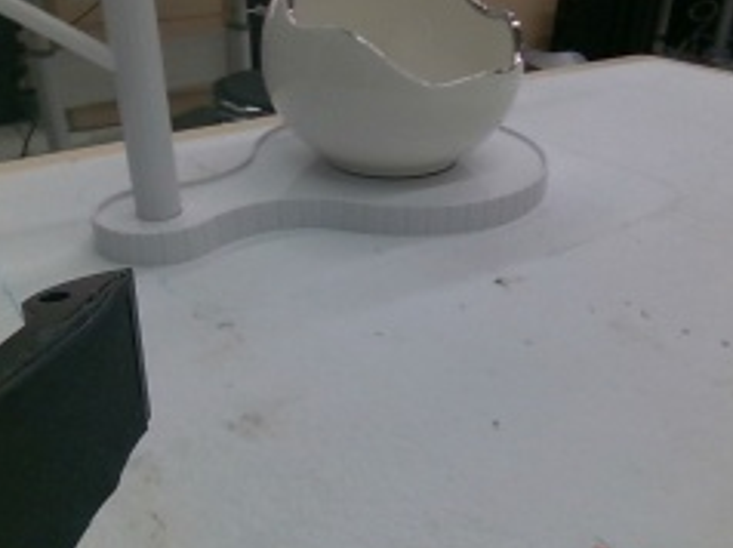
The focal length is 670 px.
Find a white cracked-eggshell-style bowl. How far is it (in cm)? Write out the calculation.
Pixel: (423, 96)
Edges: (268, 9), (497, 123)
Span in pixels = sqrt((497 - 268)^2 + (123 - 9)^2) = 256 px
True span: about 12.4 cm
Distance = focal length * true span / span in pixels = 670 * 12.4 / 256 = 32.5 cm
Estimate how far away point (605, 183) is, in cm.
39.2
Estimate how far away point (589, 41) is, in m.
2.967
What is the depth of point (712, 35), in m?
3.284
